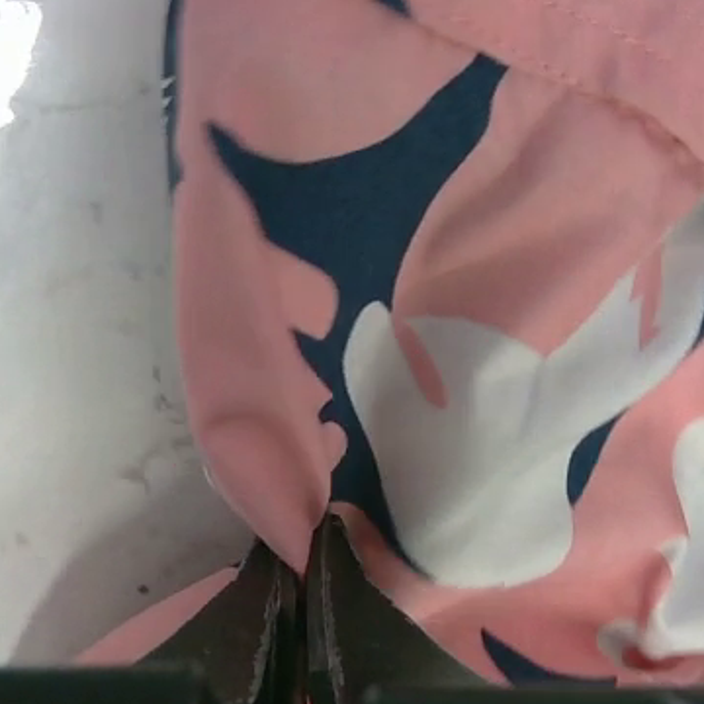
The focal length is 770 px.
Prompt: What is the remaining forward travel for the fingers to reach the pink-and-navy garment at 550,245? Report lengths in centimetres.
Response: 5 centimetres

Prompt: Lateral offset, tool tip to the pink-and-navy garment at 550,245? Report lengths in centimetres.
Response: 5 centimetres to the right

